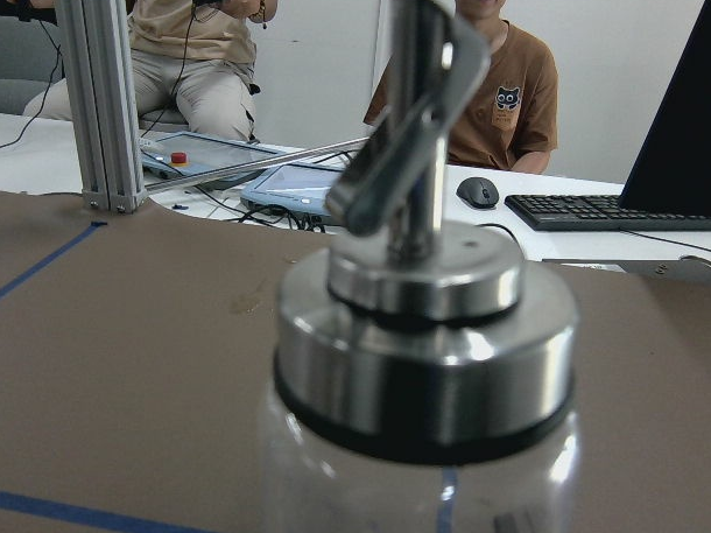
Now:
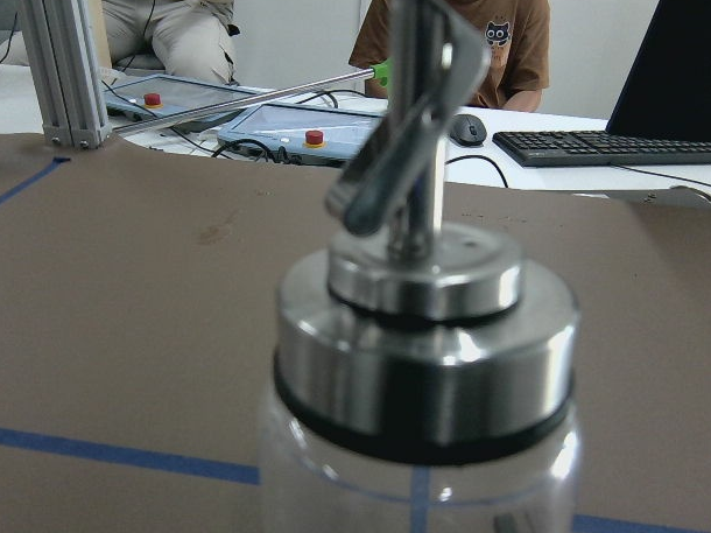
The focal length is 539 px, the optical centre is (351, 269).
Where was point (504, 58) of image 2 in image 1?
[513, 121]
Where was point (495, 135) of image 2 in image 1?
[507, 198]
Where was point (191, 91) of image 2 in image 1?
[215, 150]
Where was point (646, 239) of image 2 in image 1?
[660, 315]
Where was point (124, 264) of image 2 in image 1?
[160, 332]
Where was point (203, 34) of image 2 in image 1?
[226, 93]
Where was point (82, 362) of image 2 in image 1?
[124, 433]
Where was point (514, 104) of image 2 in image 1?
[523, 164]
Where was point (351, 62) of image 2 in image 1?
[366, 120]
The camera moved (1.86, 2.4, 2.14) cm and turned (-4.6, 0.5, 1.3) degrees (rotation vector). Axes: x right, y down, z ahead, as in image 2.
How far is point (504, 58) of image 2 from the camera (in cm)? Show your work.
Match in image 1: (513, 121)
Lens distortion: small
Corrected for the turn = (513, 121) rotated by (4.6, -0.5, -1.3) degrees = (508, 70)
Shift in y = 70 − 58 = 12 px
Pixels from centre = 70 − 269 = -199 px
Depth = (focal length × move down − pixels from centre × move ahead) / shift = (539 × 2.4 − (-199) × 2.14) / 12 = (1293.6 − (-425.86)) / 12 = 1719.46 / 12 = 143.3 cm
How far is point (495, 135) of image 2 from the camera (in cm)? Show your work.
Match in image 1: (507, 198)
Lens distortion: small
Corrected for the turn = (507, 198) rotated by (4.6, -0.5, -1.3) degrees = (502, 150)
Shift in y = 150 − 135 = 15 px
Pixels from centre = 150 − 269 = -119 px
Depth = (focal length × move down − pixels from centre × move ahead) / shift = (539 × 2.4 − (-119) × 2.14) / 15 = (1293.6 − (-254.66)) / 15 = 1548.26 / 15 = 103.2 cm
